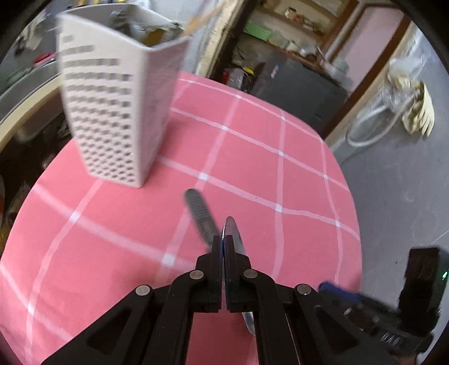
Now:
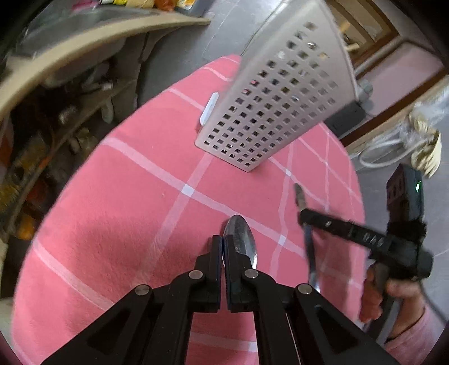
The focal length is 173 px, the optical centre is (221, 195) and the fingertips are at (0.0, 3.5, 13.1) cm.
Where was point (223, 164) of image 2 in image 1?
[111, 186]
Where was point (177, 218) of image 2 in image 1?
[60, 241]
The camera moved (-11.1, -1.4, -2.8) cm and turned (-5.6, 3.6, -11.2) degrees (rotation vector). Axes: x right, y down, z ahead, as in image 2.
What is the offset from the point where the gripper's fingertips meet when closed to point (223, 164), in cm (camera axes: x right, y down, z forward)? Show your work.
Match in image 1: (111, 186)
Lens distortion: too large to triangulate
Depth by eye ≈ 16.2 cm
Right of the camera = (x - centre x) * depth / focal length = (223 - 221) * 16.2 / 173 = 0.2 cm
Down from the camera = (y - centre y) * depth / focal length = (164 - 195) * 16.2 / 173 = -2.9 cm
Offset = (right, down, depth) - fingertips = (0.2, -2.9, 16.2) - (0.0, 3.5, 13.1) = (0.2, -6.4, 3.1) cm
Would closing now pinch that exact spot? no
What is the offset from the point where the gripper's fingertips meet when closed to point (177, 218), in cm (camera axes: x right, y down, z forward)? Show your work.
Match in image 1: (60, 241)
Lens distortion: too large to triangulate
Depth by eye ≈ 11.7 cm
Right of the camera = (x - centre x) * depth / focal length = (177 - 221) * 11.7 / 173 = -3.0 cm
Down from the camera = (y - centre y) * depth / focal length = (218 - 195) * 11.7 / 173 = 1.6 cm
Offset = (right, down, depth) - fingertips = (-3.0, 1.6, 11.7) - (0.0, 3.5, 13.1) = (-3.0, -1.9, -1.4) cm
Would closing now pinch that exact spot? no
